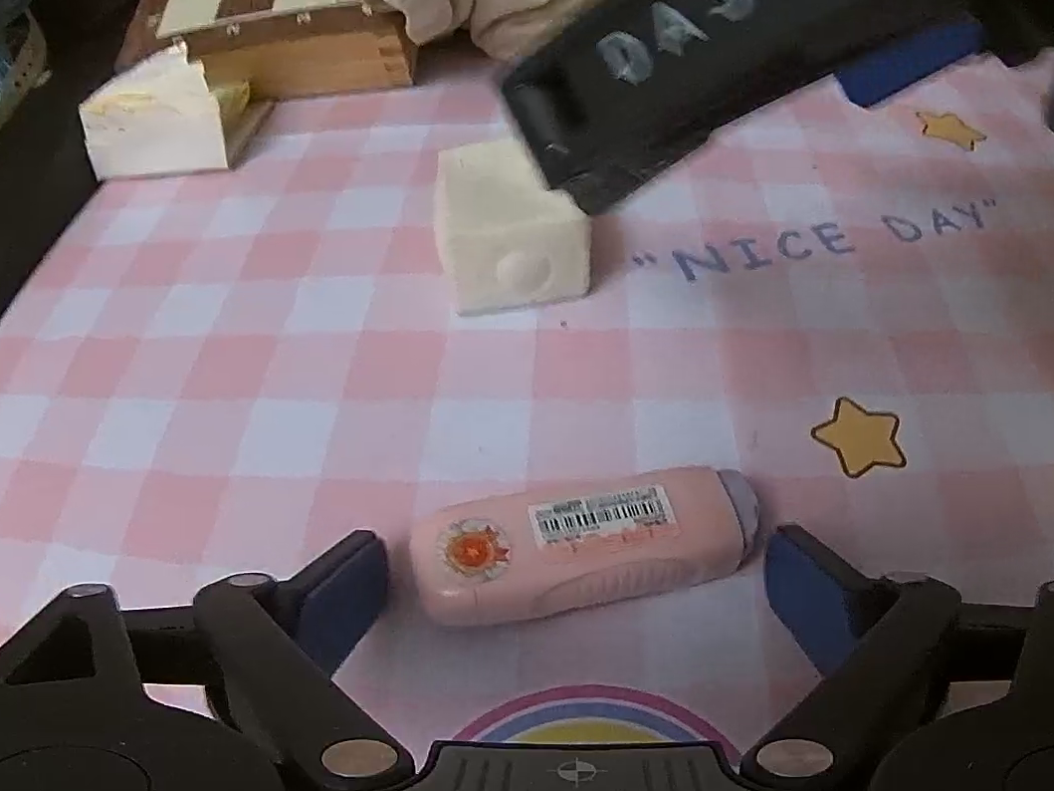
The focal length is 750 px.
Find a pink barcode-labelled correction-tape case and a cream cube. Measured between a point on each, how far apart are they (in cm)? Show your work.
Pink barcode-labelled correction-tape case: at (578, 555), depth ≈ 14.5 cm
Cream cube: at (514, 241), depth ≈ 20.5 cm
Gap across the image ≈ 7.4 cm
Depth gap = 20.5 - 14.5 = 6.0 cm
Total distance = sqrt(gap across the image^2 + depth gap^2) = sqrt(7.4^2 + 6.0^2) = 9.5 cm
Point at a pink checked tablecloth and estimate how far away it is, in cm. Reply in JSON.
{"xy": [230, 391], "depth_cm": 19.9}
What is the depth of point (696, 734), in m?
0.134
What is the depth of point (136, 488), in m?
0.174
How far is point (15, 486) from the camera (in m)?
0.172
